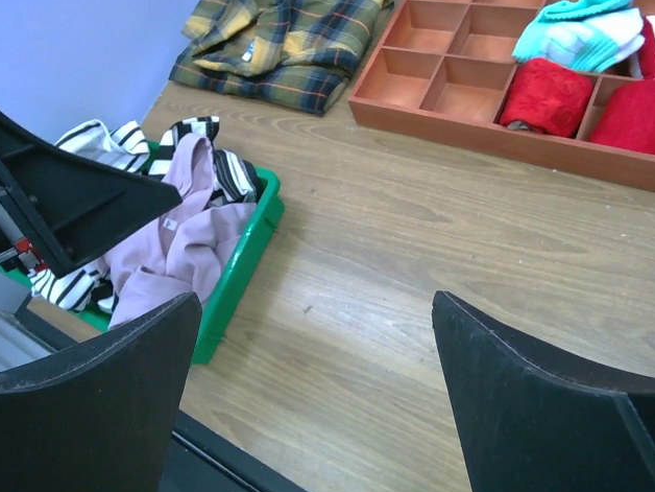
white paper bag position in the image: not visible
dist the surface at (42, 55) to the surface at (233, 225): 0.392 m
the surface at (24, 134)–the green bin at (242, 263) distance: 0.288 m
